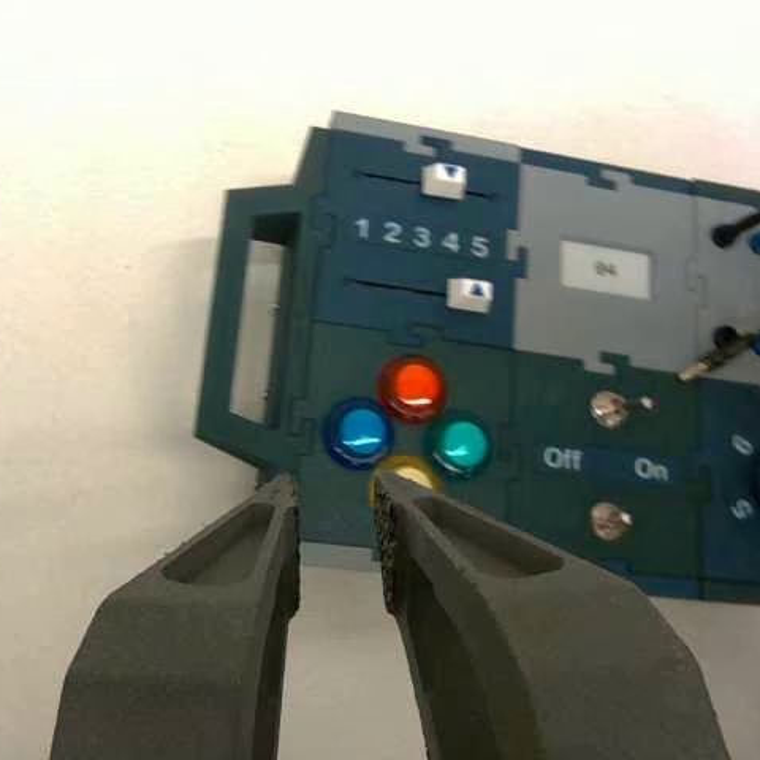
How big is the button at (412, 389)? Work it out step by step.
Actual span: about 3.0 cm
Opposite edges: (412, 355), (412, 421)
Span in the image = 421 - 355 = 66 px
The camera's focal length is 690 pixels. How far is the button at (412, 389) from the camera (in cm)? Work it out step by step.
Distance = focal length * actual span / span in the image = 690 * 3.0 / 66 = 31.4 cm
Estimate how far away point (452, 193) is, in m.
0.333
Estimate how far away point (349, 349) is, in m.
0.318
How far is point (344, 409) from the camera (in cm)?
30.8
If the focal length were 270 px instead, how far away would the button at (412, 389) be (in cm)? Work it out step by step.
Distance = focal length * actual span / span in the image = 270 * 3.0 / 66 = 12.3 cm
